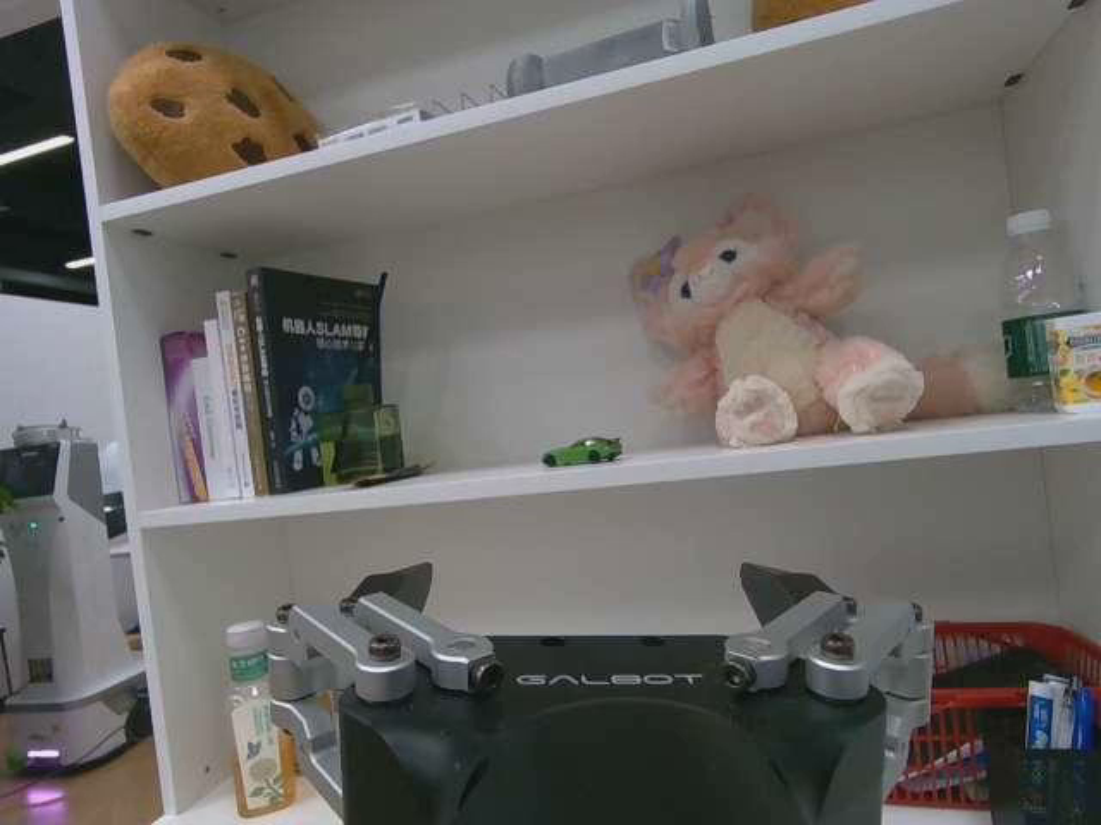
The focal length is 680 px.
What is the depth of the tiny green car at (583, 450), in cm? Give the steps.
True size ≈ 7.8 cm
Opposite edges: (543, 454), (621, 448)
Size in pixels = √((621 - 543)² + (454 - 448)²) = 78 px
Distance = focal length × true size / size in pixels = 680 × 7.8 / 78 = 68.0 cm
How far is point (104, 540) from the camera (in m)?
2.770
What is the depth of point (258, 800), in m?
0.733
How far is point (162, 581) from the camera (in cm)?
77.3
